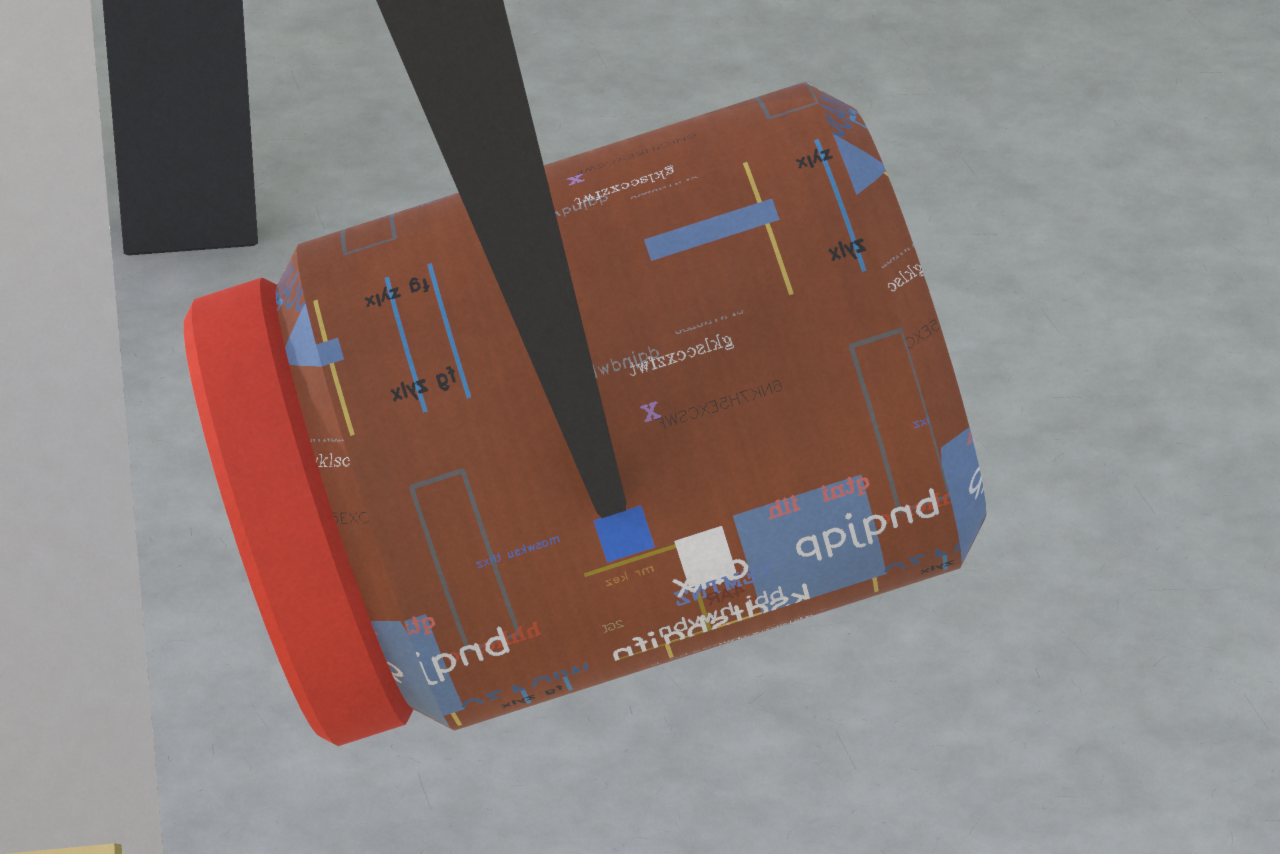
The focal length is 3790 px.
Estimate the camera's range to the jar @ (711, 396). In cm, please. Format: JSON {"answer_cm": 55}
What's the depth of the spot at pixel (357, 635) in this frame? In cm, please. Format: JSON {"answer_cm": 56}
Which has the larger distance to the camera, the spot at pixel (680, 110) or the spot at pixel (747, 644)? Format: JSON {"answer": "spot at pixel (680, 110)"}
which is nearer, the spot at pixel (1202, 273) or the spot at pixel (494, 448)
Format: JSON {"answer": "spot at pixel (494, 448)"}
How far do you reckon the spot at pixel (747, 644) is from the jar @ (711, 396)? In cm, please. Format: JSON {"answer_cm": 223}
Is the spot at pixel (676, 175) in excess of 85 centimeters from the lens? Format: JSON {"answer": false}
